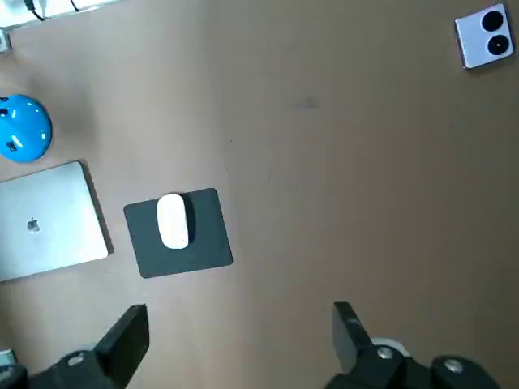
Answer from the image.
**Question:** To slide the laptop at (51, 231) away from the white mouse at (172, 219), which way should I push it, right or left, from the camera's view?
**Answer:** Left.

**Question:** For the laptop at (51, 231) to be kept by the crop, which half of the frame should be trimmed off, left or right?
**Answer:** Right.

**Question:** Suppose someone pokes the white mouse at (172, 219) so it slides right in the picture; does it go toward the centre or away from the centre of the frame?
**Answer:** Toward the centre.

